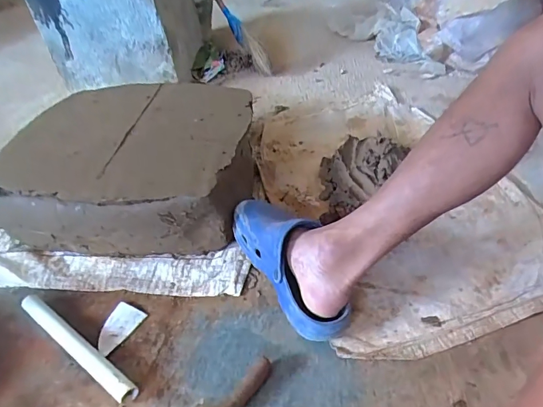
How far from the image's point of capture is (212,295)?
66.8 cm

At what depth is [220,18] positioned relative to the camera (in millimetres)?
1638

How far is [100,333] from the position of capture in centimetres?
63.8

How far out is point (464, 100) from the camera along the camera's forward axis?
0.506 metres

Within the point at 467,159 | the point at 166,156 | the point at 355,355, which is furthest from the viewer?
the point at 166,156

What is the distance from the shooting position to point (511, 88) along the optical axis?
472 mm

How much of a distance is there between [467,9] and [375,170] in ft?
2.189

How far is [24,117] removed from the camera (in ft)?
3.959

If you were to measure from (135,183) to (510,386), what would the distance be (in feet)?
1.916

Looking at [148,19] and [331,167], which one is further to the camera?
[148,19]

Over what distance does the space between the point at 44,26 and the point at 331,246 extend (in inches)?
43.51

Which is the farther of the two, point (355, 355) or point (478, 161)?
point (355, 355)

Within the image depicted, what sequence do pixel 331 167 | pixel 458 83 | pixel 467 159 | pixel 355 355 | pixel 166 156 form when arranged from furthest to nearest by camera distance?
pixel 458 83 > pixel 331 167 > pixel 166 156 > pixel 355 355 > pixel 467 159

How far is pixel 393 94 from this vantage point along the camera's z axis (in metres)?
1.089

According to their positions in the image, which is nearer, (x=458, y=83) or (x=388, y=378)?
(x=388, y=378)

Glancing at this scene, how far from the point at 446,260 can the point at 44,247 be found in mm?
689

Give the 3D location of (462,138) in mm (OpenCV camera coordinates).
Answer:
(226, -78, 488)

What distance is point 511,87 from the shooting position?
472 millimetres

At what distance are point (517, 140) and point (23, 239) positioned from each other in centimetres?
79.7

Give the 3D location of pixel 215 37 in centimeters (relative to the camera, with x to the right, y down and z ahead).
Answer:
(-22.3, -66.5, 169.7)

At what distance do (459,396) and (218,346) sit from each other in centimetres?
31.8

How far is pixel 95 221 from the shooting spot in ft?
2.230

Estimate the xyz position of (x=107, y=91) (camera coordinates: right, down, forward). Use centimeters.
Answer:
(-33.9, -23.3, 89.3)
